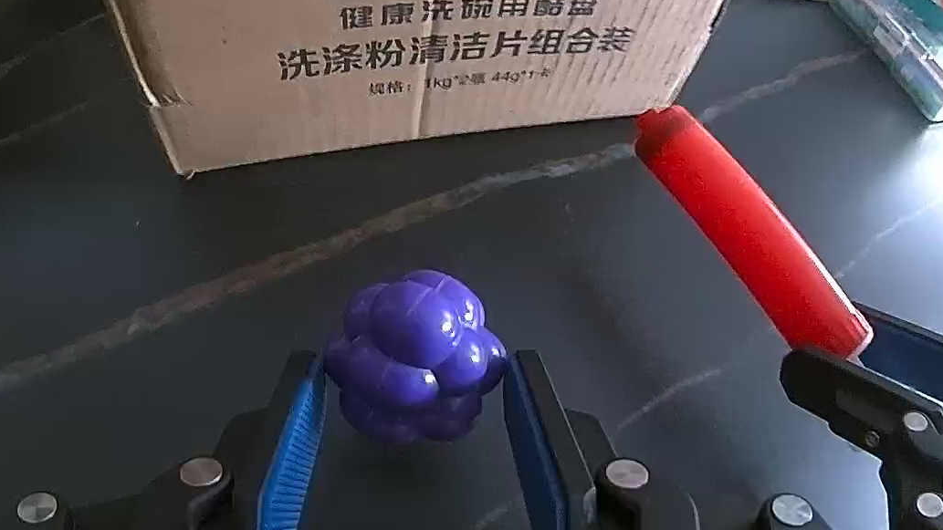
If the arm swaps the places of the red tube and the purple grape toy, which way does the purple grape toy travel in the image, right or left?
right
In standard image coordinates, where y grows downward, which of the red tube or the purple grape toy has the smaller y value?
the red tube
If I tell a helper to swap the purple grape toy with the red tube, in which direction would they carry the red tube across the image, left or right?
left
